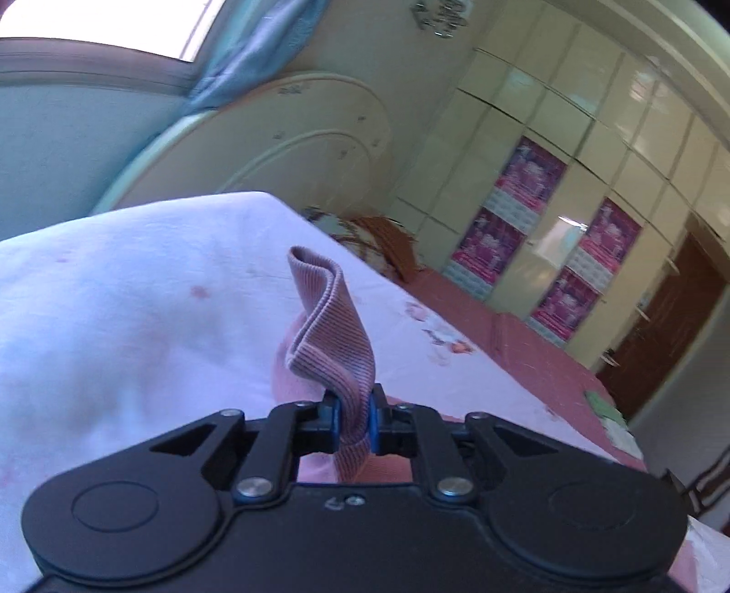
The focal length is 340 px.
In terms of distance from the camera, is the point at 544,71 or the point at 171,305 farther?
the point at 544,71

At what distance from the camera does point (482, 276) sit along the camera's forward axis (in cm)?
244.4

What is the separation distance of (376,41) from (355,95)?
253mm

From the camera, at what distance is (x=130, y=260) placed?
235mm

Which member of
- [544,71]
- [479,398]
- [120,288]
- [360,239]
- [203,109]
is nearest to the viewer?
[120,288]

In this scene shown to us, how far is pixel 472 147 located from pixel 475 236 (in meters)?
0.67

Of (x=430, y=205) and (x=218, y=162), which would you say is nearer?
(x=218, y=162)

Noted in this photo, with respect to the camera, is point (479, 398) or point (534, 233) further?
point (534, 233)

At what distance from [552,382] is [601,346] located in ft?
4.54

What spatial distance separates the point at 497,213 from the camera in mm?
2255

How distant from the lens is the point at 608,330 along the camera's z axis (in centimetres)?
217.0

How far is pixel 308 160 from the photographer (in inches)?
41.78

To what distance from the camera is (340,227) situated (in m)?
1.28

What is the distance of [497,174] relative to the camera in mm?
2155

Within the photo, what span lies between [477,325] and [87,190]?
167.8cm

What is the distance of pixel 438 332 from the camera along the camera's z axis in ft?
1.66

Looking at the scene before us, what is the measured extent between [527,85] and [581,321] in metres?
1.83

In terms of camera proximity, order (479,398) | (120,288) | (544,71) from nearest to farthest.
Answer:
(120,288) → (479,398) → (544,71)

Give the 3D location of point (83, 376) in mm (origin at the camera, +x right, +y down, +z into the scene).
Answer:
(-165, 40, 154)

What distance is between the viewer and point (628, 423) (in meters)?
2.67

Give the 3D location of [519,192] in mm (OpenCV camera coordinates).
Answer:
(1184, -851, 2142)

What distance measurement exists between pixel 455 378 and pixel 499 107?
2.35 meters

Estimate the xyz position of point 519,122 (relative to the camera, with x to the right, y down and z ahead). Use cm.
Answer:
(117.0, -134.5, 195.2)
